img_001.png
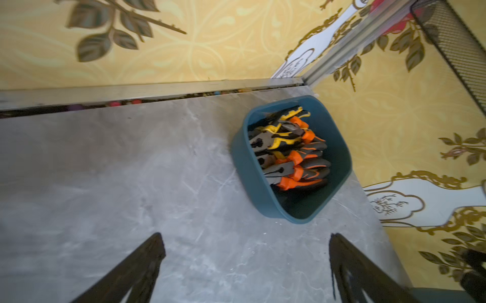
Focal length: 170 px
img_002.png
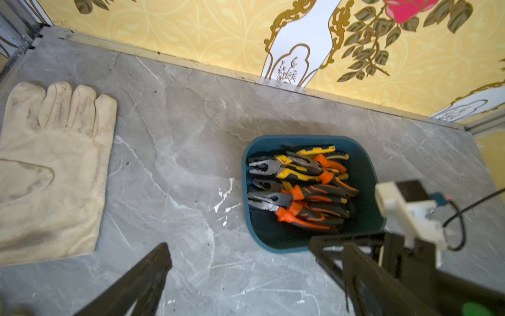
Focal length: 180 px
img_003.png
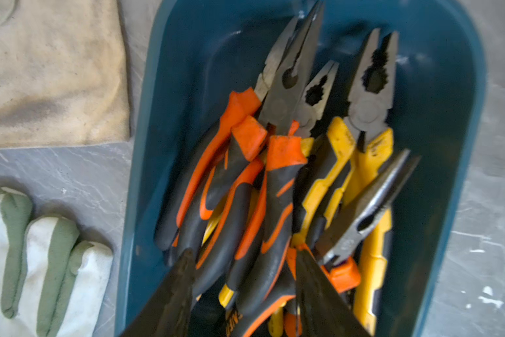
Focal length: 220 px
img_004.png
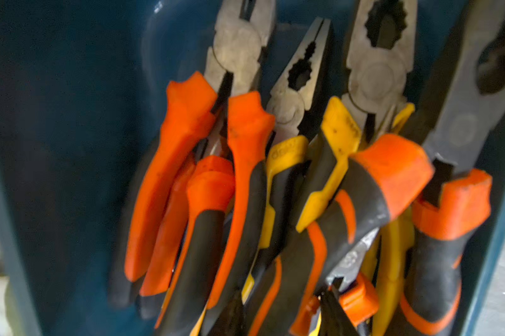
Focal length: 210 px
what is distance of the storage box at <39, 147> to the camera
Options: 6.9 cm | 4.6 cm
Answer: 6.9 cm
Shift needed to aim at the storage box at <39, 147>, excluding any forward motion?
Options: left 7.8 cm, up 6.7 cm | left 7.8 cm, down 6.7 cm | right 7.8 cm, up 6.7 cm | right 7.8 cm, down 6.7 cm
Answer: left 7.8 cm, up 6.7 cm
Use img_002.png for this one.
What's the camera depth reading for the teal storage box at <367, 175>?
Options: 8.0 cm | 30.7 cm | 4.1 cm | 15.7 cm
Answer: 30.7 cm
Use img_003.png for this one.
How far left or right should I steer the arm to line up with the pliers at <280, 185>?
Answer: right 2.0 cm
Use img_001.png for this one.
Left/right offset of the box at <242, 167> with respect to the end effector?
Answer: left 0.4 cm
